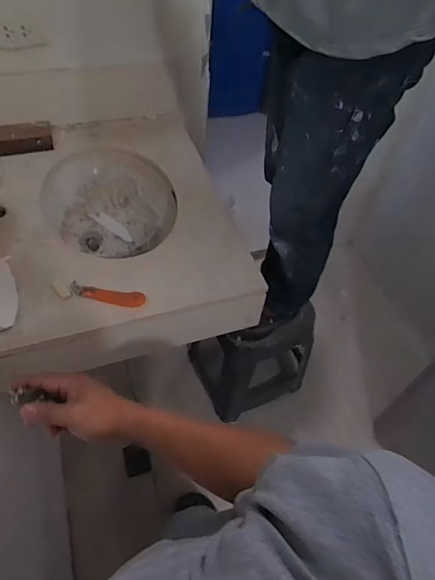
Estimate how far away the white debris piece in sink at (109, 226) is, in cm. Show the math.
Opposite edges: (92, 213), (133, 241)
Physical span ≈ 13.6 cm
Span in pixels = √((133 - 92)² + (241 - 213)²) = 50 px
Focal length ≈ 410 px
Depth = focal length × physical span / span in pixels = 410 × 13.6 / 50 = 111.5 cm
